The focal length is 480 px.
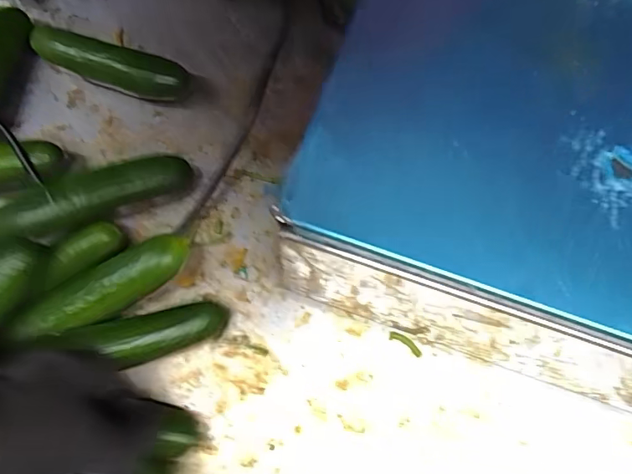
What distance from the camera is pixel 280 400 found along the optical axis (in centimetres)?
32.8

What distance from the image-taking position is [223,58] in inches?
15.61

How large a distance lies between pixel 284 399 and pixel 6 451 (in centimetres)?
18.0

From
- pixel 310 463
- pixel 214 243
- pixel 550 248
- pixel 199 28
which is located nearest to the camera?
pixel 550 248

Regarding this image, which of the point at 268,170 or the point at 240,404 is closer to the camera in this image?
the point at 240,404

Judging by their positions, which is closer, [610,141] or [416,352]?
[610,141]

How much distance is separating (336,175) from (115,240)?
206 mm

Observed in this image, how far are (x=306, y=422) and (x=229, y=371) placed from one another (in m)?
0.063

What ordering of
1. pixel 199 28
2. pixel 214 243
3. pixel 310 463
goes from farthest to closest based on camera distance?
pixel 199 28
pixel 214 243
pixel 310 463

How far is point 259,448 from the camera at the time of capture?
31.7 centimetres

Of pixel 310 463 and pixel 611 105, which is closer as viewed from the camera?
pixel 611 105

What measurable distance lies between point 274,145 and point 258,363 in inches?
6.58

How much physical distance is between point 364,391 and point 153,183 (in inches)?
8.10

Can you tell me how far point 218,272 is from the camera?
0.349m

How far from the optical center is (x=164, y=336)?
0.300 meters

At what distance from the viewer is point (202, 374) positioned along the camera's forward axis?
328 millimetres

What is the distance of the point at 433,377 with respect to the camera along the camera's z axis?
337 millimetres

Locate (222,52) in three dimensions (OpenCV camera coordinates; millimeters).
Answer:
(-80, -156, 398)

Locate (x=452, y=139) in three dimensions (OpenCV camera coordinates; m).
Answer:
(0.055, -0.040, 0.197)

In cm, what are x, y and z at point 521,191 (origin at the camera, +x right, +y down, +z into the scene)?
(8.2, -1.8, 19.4)

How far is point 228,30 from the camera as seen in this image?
1.331 ft

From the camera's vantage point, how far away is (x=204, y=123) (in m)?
0.379

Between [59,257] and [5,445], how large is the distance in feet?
0.501
